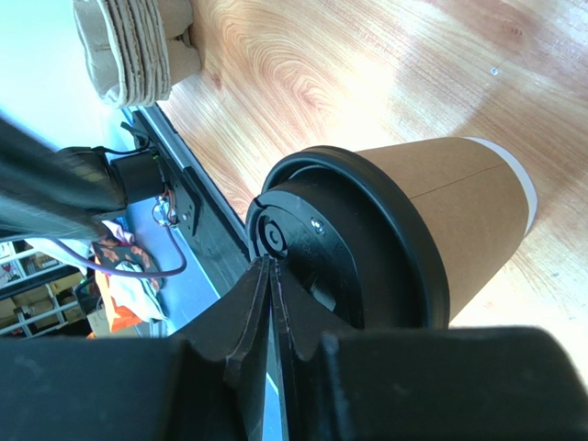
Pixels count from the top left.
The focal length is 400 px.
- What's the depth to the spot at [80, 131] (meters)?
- 0.726 m or so.
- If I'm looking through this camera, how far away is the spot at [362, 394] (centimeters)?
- 3.2 cm.
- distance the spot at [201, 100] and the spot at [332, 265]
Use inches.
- roughly 12.7 in
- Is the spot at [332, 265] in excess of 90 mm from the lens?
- Yep.
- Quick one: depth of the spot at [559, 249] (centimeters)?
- 17.0 cm, roughly.
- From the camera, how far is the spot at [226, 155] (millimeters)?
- 390 mm.
